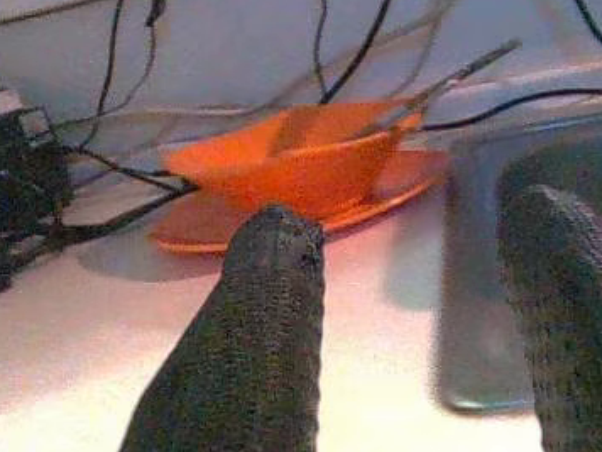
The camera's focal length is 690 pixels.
<question>Which of these is closer to the viewer: the point at (394,307) or the point at (240,437)?</question>
<answer>The point at (240,437)</answer>
<question>is the point at (2,78) more distant from the lens than the point at (17,259)
(Y/N)</question>
<answer>Y</answer>
<question>The point at (404,198) vs the point at (254,127): is the first one nearer the camera? (Y/N)</question>
<answer>Y</answer>
<question>Give me the depth of the point at (136,75). I need it in millimetres. No need to be exact.</question>
<answer>Approximately 712 millimetres</answer>
<question>Between the point at (240,437) and the point at (404,198), what's the distance in millimetres? No need to be exact.</question>
<answer>Approximately 413 millimetres</answer>
